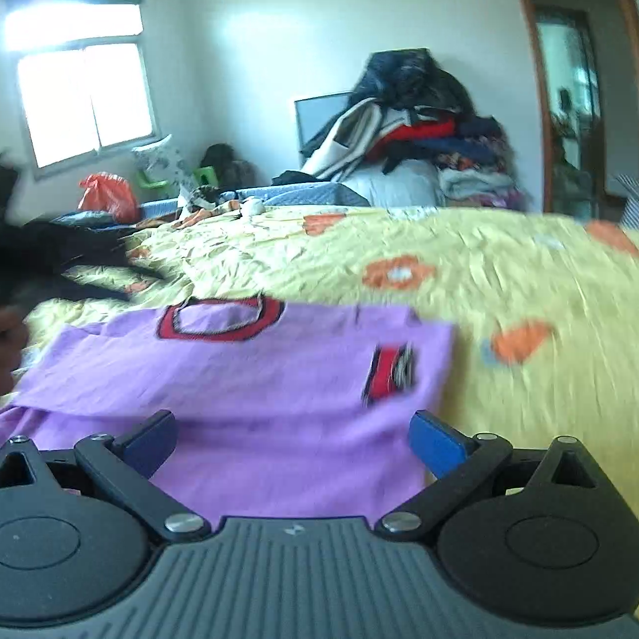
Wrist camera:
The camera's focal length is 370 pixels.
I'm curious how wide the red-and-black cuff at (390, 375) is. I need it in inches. Approximately 1.5 in.
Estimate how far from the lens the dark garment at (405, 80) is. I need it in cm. I'd say 160.7 cm.
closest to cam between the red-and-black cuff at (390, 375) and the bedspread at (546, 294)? Going with the red-and-black cuff.
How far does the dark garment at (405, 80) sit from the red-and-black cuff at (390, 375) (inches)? That's roughly 78.0 in.
